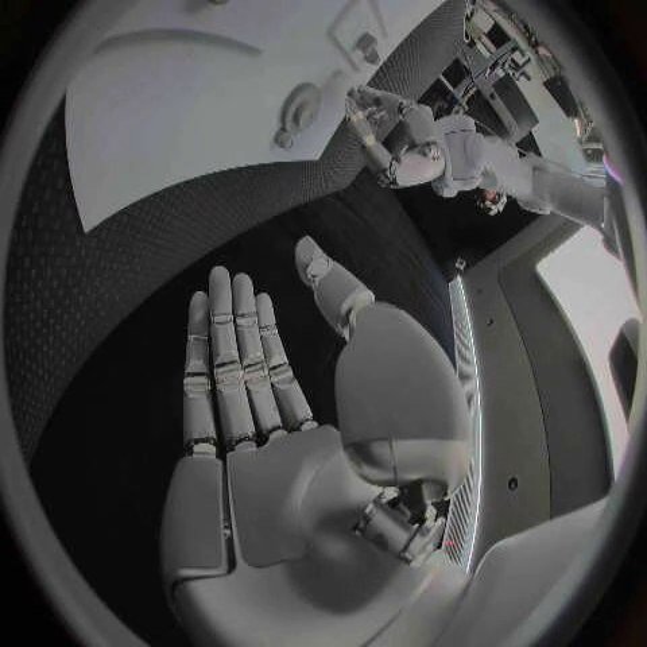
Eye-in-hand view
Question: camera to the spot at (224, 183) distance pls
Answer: 7 in

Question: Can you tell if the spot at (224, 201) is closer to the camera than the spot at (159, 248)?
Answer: no

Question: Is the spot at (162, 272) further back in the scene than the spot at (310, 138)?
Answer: no

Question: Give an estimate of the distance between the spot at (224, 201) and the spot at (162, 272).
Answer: 5 in

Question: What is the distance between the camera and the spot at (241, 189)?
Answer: 9 in

